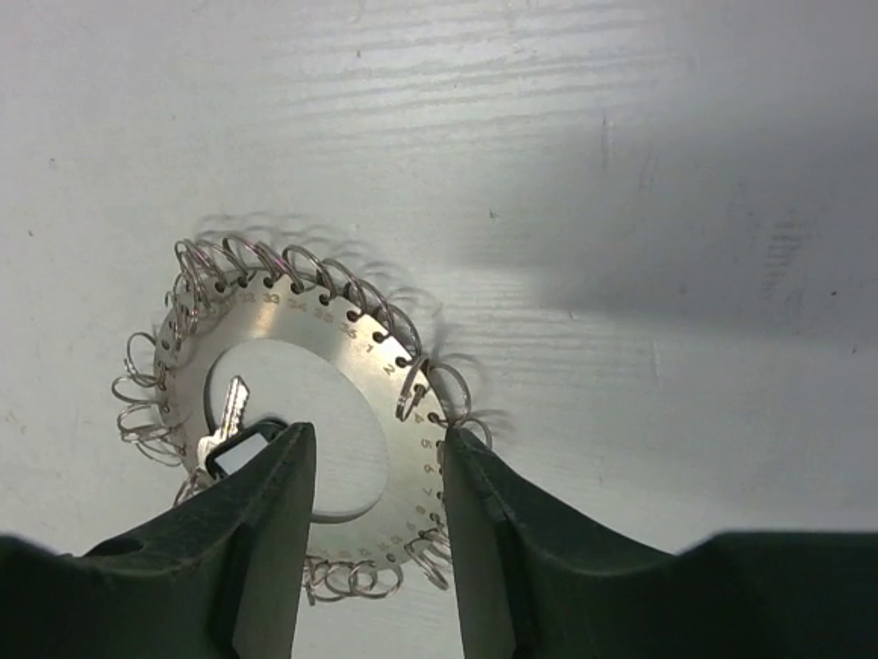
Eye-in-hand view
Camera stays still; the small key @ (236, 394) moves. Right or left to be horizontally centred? Right.
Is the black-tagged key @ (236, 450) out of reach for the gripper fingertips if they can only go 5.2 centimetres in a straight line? Yes.
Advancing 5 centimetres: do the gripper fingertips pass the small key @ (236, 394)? No.
